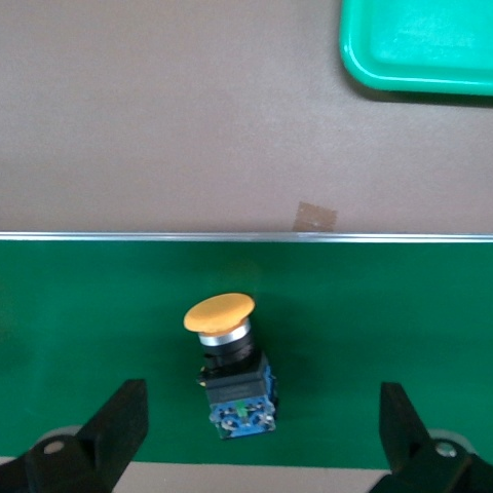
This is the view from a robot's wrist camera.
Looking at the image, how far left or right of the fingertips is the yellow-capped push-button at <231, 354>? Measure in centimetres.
Looks like 2.0 cm left.

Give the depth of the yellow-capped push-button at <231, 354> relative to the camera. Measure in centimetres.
About 20.3 cm from the camera.

